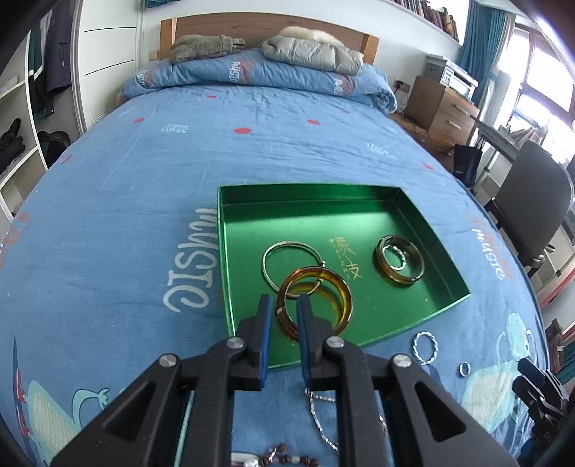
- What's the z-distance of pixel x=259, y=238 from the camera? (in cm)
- 26.2 cm
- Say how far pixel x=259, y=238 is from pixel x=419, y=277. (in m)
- 0.212 m
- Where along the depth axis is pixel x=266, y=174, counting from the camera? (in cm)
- 35.9 cm
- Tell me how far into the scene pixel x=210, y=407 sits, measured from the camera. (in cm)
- 4.6 cm
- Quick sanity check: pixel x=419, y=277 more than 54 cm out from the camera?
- no
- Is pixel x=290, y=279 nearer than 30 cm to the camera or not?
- yes
